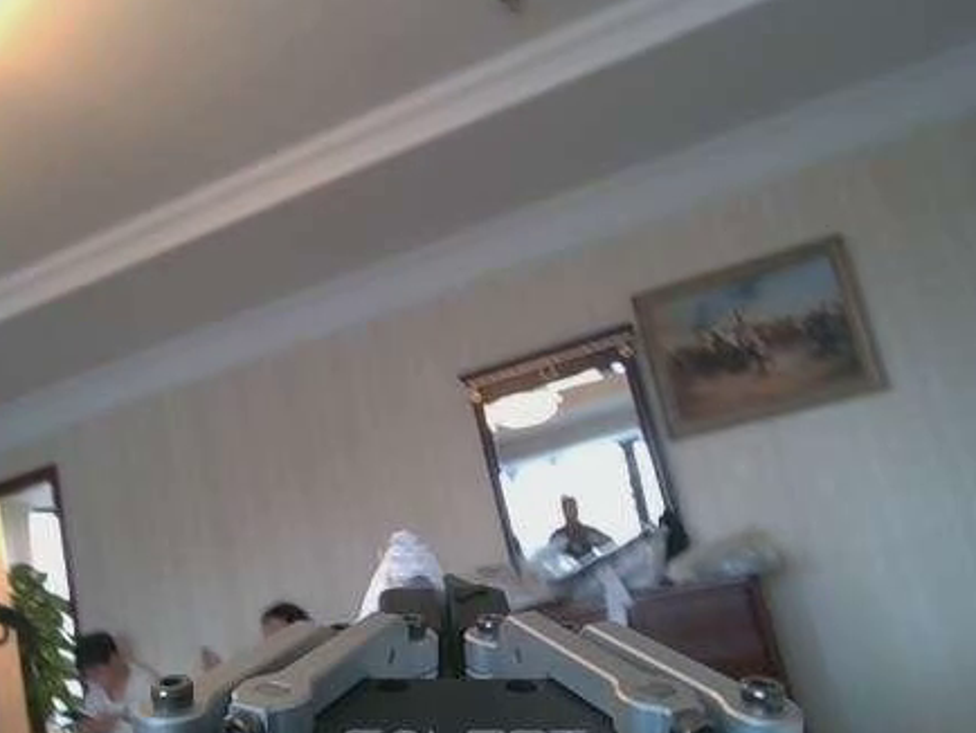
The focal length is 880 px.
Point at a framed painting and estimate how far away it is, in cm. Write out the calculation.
Position in the image: (754, 338)
Opposite edges: (653, 372), (862, 310)
Apparent span = sqrt((862 - 653)^2 + (372 - 310)^2) = 218 px
Real span: about 79.5 cm
Distance from the camera = focal length * real span / apparent span = 880 * 79.5 / 218 = 320.9 cm
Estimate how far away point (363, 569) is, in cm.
396.1
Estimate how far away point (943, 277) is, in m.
3.193
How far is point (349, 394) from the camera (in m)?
4.111
